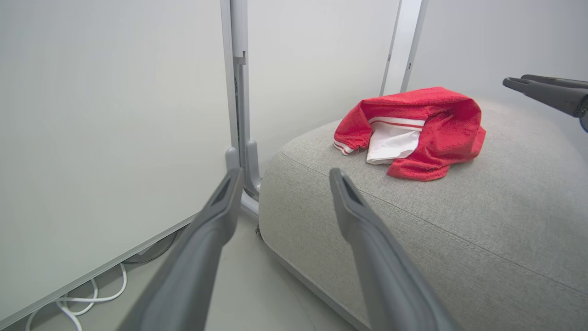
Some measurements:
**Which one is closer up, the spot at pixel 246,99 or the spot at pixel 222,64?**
The spot at pixel 222,64 is closer to the camera.

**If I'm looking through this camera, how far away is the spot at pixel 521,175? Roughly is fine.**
The depth is 323 mm.

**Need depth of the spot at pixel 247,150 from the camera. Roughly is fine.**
Maybe 713 mm.

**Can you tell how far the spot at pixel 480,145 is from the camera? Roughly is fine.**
Approximately 336 mm.

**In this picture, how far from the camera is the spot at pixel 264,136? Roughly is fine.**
I'd estimate 759 mm.

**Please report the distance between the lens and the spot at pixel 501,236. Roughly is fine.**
The spot at pixel 501,236 sits about 244 mm away.

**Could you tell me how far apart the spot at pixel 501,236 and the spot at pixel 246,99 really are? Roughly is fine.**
Roughly 608 mm.

